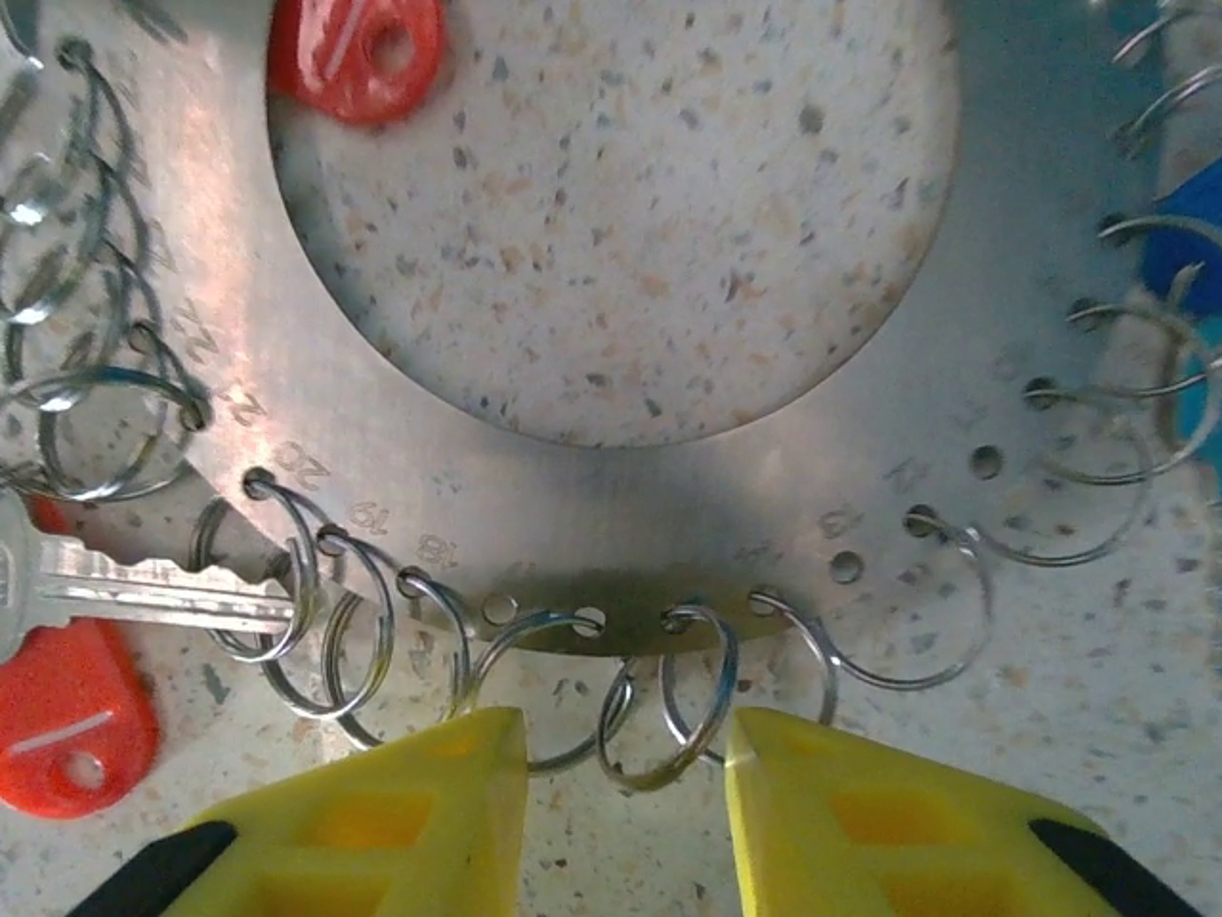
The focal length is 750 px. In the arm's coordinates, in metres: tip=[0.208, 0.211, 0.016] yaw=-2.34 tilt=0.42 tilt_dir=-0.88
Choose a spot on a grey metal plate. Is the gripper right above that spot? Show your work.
Grey metal plate: at (631, 533)
Going straight down, the gripper lands at: (621, 717)
Error right in the image ≈ 0.002 m
Error up in the image ≈ 0.025 m
Image right, in the arm's axes = (cos(yaw), sin(yaw)) = (cos(-2.34), sin(-2.34)) = (-0.696, -0.718)
Image up, in the arm's axes = (-sin(yaw), cos(yaw)) = (0.718, -0.696)
Move = error right × image right + error up × image up = 0.002 × (-0.696, -0.718) + 0.025 × (0.718, -0.696) = (0.017, -0.019) m
Goal = tip + move = (0.208, 0.211) + (0.017, -0.019) = (0.225, 0.192) m
Length of the move = √(0.017² + (-0.019)²) = 0.025 m
Lined up (within 0.02 m)? 0.025 ≥ 0.02, so no
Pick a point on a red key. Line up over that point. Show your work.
Red key: at (358, 62)
Going straight down, the gripper lands at: (621, 717)
Error right in the image ≈ -0.032 m
Error up in the image ≈ 0.086 m
Image right, in the arm's axes = (cos(yaw), sin(yaw)) = (cos(-2.34), sin(-2.34)) = (-0.696, -0.718)
Image up, in the arm's axes = (-sin(yaw), cos(yaw)) = (0.718, -0.696)
Move = error right × image right + error up × image up = -0.032 × (-0.696, -0.718) + 0.086 × (0.718, -0.696) = (0.084, -0.037) m
Goal = tip + move = (0.208, 0.211) + (0.084, -0.037) = (0.292, 0.174) m
Length of the move = √(0.084² + (-0.037)²) = 0.092 m
Lined up to begin with (within 0.02 m)? 0.092 ≥ 0.02, so no
